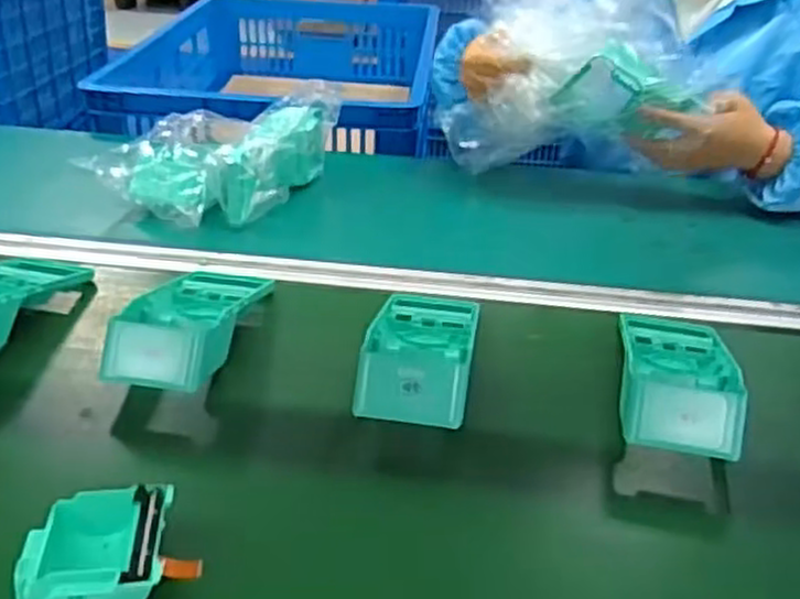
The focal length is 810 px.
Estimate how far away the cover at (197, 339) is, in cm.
67.2
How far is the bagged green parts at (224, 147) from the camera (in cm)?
92.2
